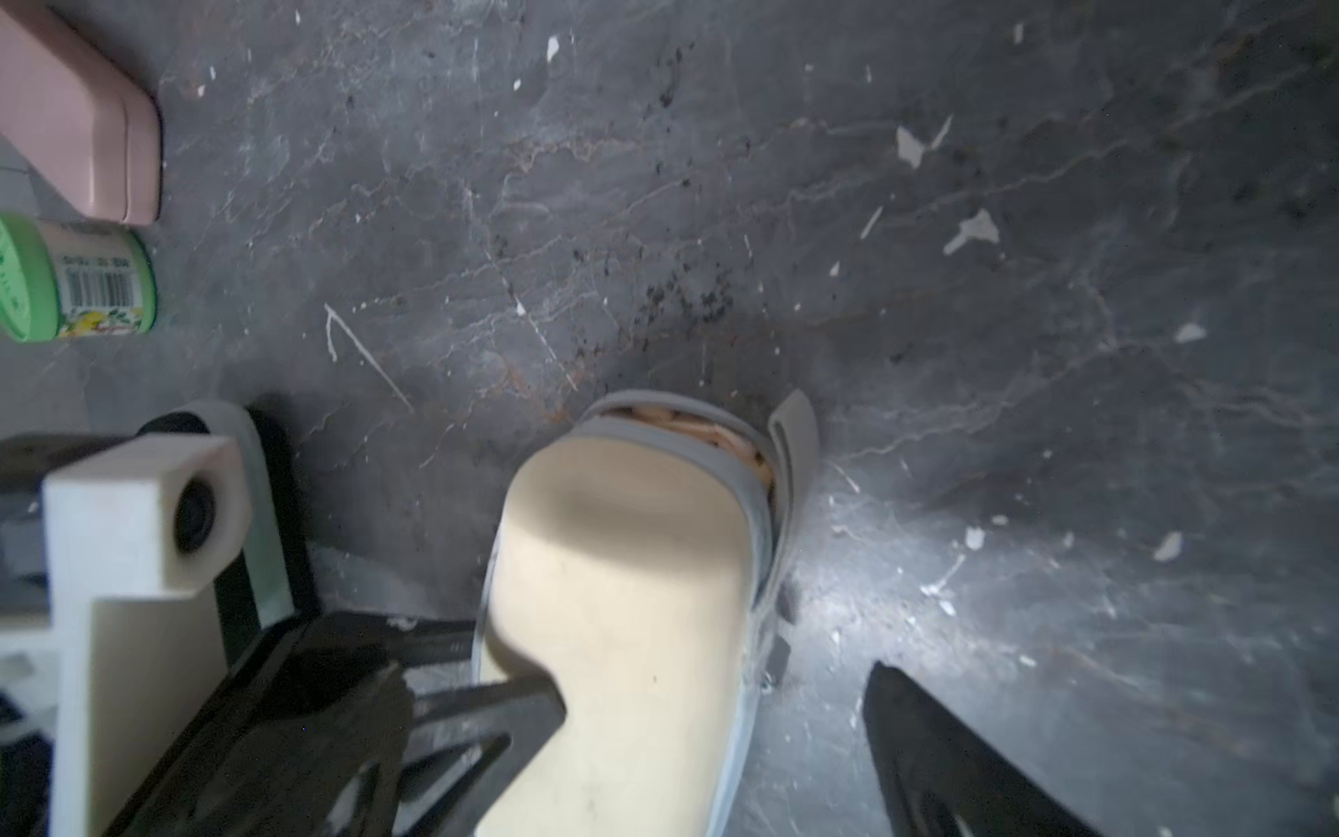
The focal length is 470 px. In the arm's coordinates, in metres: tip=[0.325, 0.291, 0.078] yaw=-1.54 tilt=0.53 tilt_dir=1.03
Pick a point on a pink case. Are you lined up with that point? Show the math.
Pink case: pixel (95, 126)
Where the gripper would land: (686, 628)
Gap right in the picture ≈ -0.322 m
Gap up in the picture ≈ 0.157 m
Picture right, in the arm's axes = (cos(yaw), sin(yaw)) = (cos(-1.54), sin(-1.54)) = (0.031, -1.000)
Picture up, in the arm's axes = (-sin(yaw), cos(yaw)) = (1.000, 0.031)
Move = gap right · picture right + gap up · picture up = -0.322 · (0.031, -1.000) + 0.157 · (1.000, 0.031) = (0.147, 0.327) m
Target = tip + move = (0.325, 0.291) + (0.147, 0.327) = (0.472, 0.618) m
Length of the move = √(0.147² + 0.327²) = 0.359 m
Lined up (within 0.02 m)? 0.359 ≥ 0.02, so no
